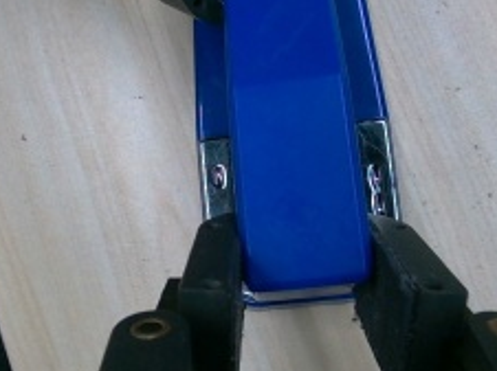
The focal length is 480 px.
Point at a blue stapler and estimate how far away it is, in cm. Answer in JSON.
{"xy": [291, 110], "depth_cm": 8.6}
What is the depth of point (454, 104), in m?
0.146
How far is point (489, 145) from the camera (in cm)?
14.4
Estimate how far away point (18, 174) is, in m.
0.156
